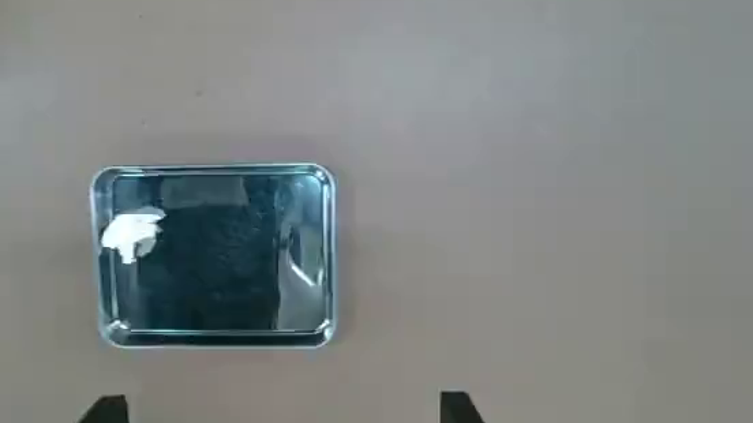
Prompt: Looking at the metal tray at <214, 255>, how wide is it?
Options: 3 in | 11 in | 5 in
Response: 11 in

